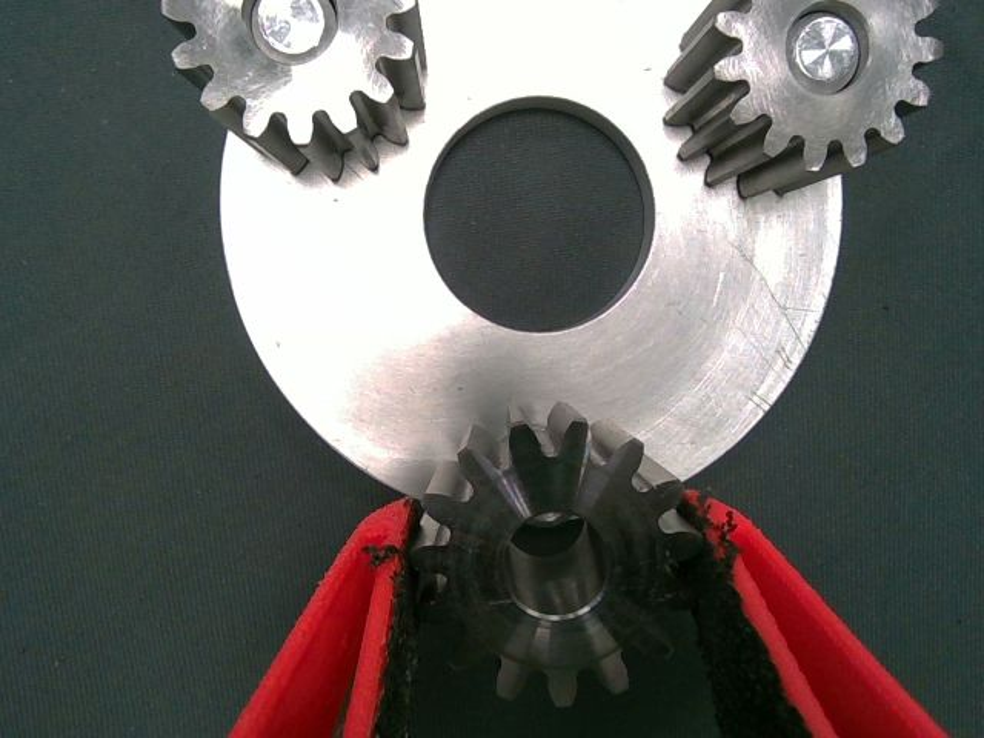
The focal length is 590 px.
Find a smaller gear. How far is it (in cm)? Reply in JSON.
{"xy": [595, 554], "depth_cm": 8.7}
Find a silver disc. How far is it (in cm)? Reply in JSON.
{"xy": [360, 331], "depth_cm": 13.3}
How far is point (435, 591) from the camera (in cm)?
8.5
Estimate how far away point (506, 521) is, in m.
0.08
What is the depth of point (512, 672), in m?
0.08
